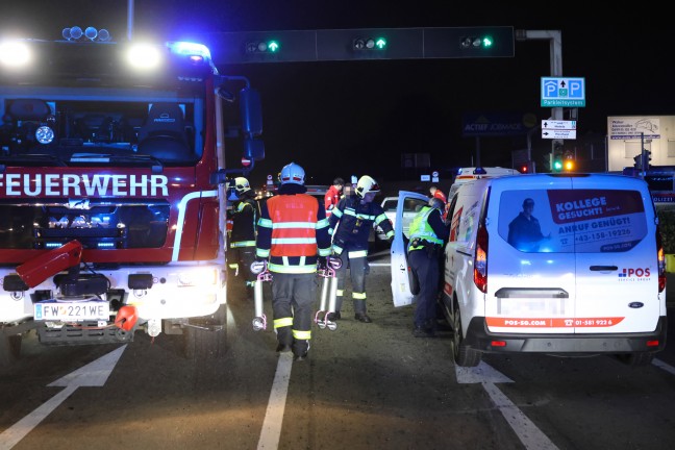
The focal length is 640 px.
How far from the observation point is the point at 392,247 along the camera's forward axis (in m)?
7.99

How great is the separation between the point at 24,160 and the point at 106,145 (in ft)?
2.23

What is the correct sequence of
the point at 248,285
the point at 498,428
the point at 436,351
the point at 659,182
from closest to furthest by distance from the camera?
1. the point at 498,428
2. the point at 436,351
3. the point at 248,285
4. the point at 659,182

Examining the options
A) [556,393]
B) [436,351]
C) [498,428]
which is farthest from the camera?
[436,351]

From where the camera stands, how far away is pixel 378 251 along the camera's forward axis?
17.2 meters

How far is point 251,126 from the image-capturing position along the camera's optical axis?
6121 mm

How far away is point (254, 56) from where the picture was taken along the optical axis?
14.5m

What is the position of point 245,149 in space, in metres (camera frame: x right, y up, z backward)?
(-0.89, 0.73, -6.20)

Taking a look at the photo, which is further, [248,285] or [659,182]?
[659,182]

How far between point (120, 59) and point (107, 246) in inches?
66.8

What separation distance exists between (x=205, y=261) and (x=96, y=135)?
5.09 feet

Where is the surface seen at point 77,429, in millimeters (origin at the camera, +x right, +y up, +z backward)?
(-1821, -1434, -4516)

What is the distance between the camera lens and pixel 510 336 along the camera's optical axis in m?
5.31

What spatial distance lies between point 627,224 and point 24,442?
481 centimetres

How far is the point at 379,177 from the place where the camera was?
67188mm

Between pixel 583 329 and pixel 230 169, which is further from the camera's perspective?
pixel 230 169

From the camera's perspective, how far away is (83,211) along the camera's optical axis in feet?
18.0

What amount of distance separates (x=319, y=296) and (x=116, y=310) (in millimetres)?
5243

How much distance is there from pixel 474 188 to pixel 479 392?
1.94m

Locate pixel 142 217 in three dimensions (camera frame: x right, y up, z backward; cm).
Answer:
(-169, 7, -556)

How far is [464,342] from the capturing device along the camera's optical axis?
559 cm

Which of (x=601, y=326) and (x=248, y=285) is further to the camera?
(x=248, y=285)

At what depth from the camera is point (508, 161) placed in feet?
226
